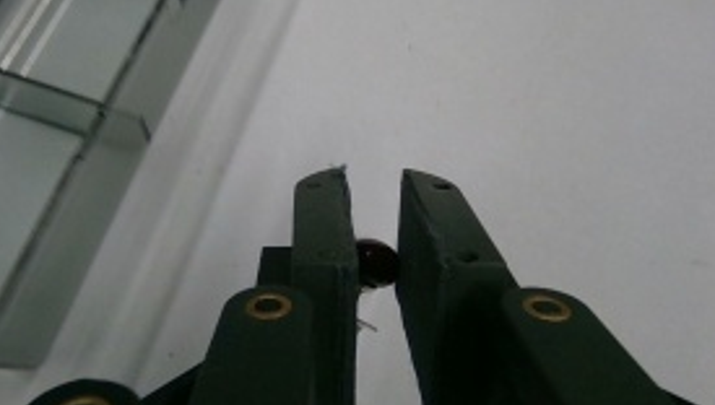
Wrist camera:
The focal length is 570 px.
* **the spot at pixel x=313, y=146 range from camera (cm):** 16.7
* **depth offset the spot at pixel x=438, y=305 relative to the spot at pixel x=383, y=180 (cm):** -8.8
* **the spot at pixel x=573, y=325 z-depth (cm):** 7.0
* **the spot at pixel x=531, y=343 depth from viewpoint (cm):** 6.6
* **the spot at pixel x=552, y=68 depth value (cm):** 18.8
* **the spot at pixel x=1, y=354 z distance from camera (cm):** 10.5
